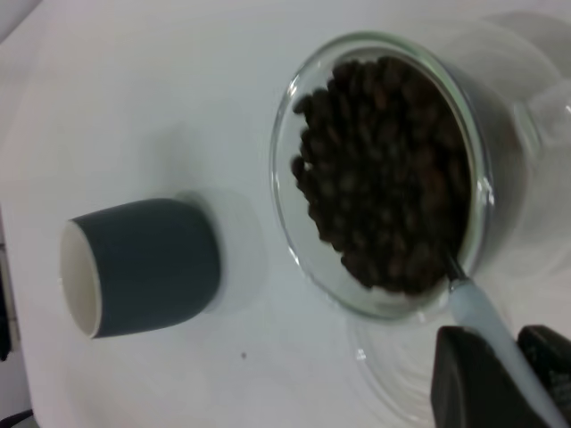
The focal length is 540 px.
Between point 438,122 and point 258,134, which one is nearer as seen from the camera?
point 438,122

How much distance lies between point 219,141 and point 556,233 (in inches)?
8.81

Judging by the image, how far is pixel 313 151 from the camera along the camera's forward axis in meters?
0.193

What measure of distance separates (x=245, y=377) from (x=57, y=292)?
41.6 cm

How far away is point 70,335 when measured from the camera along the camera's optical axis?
0.692 metres

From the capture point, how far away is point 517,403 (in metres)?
0.091

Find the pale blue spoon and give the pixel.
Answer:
(482, 321)

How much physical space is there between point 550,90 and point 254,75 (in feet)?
0.574

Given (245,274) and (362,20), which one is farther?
(245,274)

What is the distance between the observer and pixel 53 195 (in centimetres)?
65.7

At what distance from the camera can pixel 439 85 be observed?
0.157 meters

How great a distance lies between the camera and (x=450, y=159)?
6.36 inches

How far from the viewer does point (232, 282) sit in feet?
1.238

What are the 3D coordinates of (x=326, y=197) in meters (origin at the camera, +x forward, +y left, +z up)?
(0.193, -0.016, 0.008)

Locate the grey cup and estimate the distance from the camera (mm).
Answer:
[142,267], 340 mm

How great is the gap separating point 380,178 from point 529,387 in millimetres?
82

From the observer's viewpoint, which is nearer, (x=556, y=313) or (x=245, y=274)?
(x=556, y=313)

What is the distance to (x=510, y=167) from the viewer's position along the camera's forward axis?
8.23 inches

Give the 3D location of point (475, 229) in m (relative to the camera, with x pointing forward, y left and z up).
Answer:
(0.158, -0.056, -0.003)
